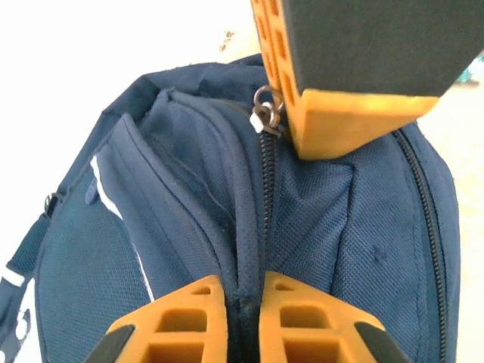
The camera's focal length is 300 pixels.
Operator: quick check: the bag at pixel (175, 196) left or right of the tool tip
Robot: The bag at pixel (175, 196) lies to the gripper's left.
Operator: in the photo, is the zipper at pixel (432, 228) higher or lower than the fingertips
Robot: The zipper at pixel (432, 228) is higher in the photo.
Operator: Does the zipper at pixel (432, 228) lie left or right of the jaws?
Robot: The zipper at pixel (432, 228) is positioned to the gripper's right.
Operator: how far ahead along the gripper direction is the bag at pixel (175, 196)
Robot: Depth-wise, along the approach, the bag at pixel (175, 196) lies in front of the fingers by 0.034 m.
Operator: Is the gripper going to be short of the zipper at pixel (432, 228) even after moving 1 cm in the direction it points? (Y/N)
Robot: Y
